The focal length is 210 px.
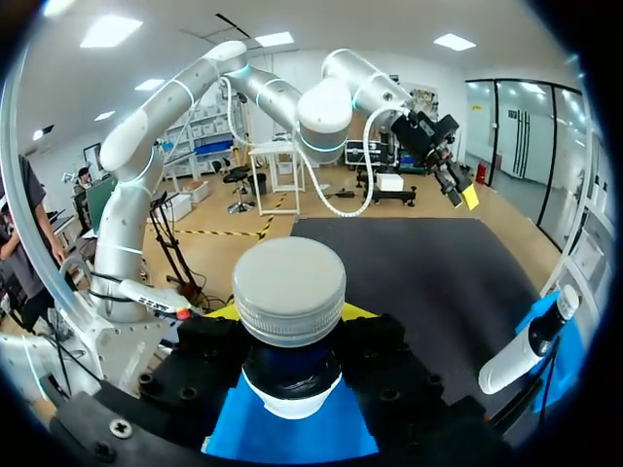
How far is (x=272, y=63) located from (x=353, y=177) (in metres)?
2.83

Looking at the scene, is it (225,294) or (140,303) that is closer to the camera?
(140,303)

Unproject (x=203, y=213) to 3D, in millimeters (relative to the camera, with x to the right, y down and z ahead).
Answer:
(-1215, -182, 2400)

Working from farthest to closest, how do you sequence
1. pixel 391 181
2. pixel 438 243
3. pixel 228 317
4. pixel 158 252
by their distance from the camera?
1. pixel 391 181
2. pixel 158 252
3. pixel 438 243
4. pixel 228 317

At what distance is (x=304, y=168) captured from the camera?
3706mm

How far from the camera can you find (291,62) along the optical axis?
10.075 feet

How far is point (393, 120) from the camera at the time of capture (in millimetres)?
289

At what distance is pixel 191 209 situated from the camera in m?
2.47

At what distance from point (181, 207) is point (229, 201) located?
0.66m

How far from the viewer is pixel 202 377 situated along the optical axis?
0.05 metres

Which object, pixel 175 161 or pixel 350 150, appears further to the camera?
pixel 350 150

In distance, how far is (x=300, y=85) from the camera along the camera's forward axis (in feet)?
10.85

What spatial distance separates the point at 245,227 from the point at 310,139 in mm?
1788

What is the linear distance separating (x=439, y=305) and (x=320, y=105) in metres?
0.42

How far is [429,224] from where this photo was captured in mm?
541

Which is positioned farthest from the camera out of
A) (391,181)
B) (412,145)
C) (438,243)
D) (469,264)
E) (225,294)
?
(391,181)

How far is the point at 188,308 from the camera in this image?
1.174ft

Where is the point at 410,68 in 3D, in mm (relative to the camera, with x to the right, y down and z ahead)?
(2249, -3268, 2798)

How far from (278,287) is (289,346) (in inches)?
1.09

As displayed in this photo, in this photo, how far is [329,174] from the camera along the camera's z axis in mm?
3357

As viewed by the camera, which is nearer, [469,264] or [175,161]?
[469,264]

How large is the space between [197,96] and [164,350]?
35.76 inches

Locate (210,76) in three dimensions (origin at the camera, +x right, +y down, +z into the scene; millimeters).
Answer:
(-222, -377, 372)
